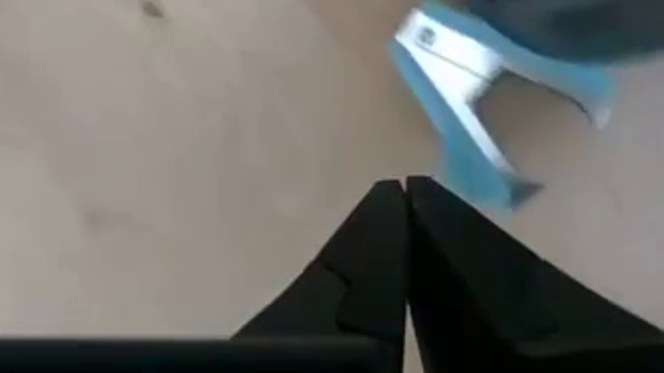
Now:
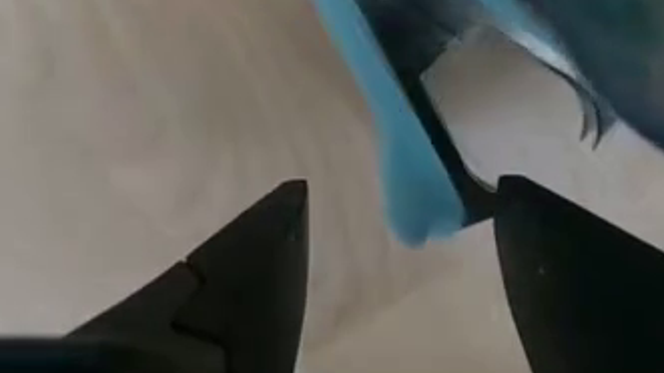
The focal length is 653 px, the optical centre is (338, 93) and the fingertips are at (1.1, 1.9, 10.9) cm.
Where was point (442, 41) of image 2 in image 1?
[482, 87]
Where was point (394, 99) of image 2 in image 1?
[452, 126]
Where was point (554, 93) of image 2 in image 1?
[567, 119]
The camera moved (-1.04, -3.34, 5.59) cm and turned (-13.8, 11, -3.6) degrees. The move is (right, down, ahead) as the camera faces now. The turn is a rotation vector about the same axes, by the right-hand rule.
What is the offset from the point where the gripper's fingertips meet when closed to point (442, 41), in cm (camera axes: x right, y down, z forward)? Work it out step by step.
Match in image 1: (482, 87)
Lens distortion: small
Without the rotation = (482, 87) rotated by (13.8, -11, 3.6) degrees = (361, -67)
Parallax in y = -67 - 41 = -108 px
Pixels from centre = -67 - 93 = -160 px
Depth = (focal length · move down - pixels from centre · move ahead) / parallax = (653 · (-3.34) - (-160) · 5.59) / (-108) = (-2181.02 - (-894.4)) / (-108) = -1286.62 / (-108) = 11.9 cm
Right of the camera = (x - centre x) · depth / focal length = (442 - 338) · 11.9 / 653 = 1.9 cm
Down from the camera = (y - centre y) · depth / focal length = (41 - 93) · 11.9 / 653 = -0.9 cm
From the fingertips = (right, down, depth) - fingertips = (1.9, -0.9, 11.9) - (1.1, 1.9, 10.9) = (0.8, -2.8, 1.0) cm
Between the fingers? no
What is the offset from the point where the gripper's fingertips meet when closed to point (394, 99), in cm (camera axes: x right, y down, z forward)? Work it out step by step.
Match in image 1: (452, 126)
Lens distortion: small
Without the rotation = (452, 126) rotated by (13.8, -11, 3.6) degrees = (328, -29)
Parallax in y = -29 - 99 = -128 px
Pixels from centre = -29 - 93 = -122 px
Depth = (focal length · move down - pixels from centre · move ahead) / parallax = (653 · (-3.34) - (-122) · 5.59) / (-128) = (-2181.02 - (-681.98)) / (-128) = -1499.04 / (-128) = 11.7 cm
Right of the camera = (x - centre x) · depth / focal length = (394 - 338) · 11.7 / 653 = 1.0 cm
Down from the camera = (y - centre y) · depth / focal length = (99 - 93) · 11.7 / 653 = 0.1 cm
From the fingertips = (right, down, depth) - fingertips = (1.0, 0.1, 11.7) - (1.1, 1.9, 10.9) = (-0.1, -1.8, 0.8) cm
Between the fingers? maybe
